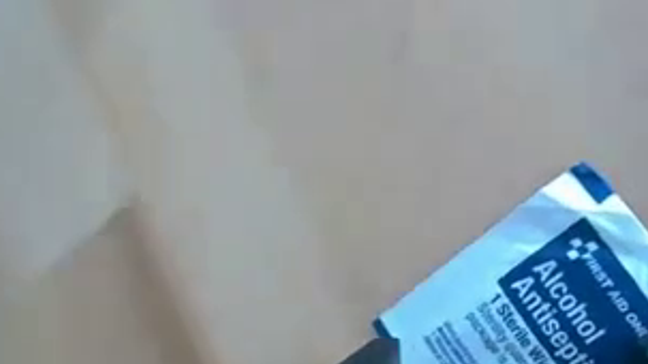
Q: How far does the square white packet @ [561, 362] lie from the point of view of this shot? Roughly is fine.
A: ~99 millimeters
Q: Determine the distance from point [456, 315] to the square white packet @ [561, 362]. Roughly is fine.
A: ~18 millimeters
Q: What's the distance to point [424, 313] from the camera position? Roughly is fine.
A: ~111 millimeters
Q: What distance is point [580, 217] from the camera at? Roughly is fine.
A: ~98 millimeters
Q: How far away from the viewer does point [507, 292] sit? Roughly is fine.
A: ~104 millimeters
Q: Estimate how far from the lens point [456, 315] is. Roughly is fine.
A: ~108 millimeters
